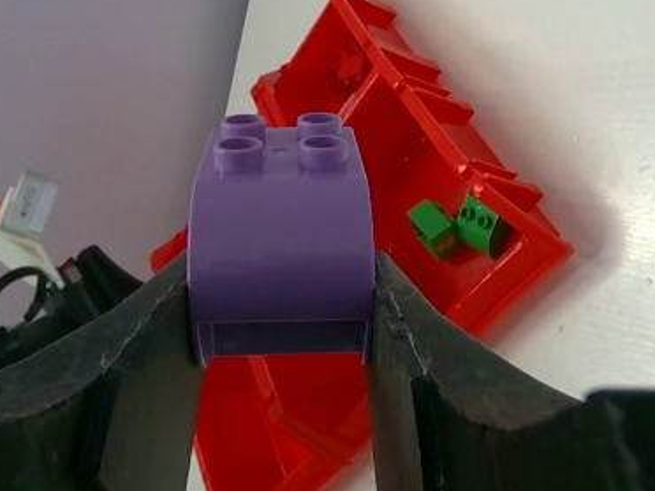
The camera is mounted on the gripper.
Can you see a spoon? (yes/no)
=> no
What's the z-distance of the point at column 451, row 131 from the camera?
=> about 47.5 centimeters
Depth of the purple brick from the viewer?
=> about 12.3 centimeters
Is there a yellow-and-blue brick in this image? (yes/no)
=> no
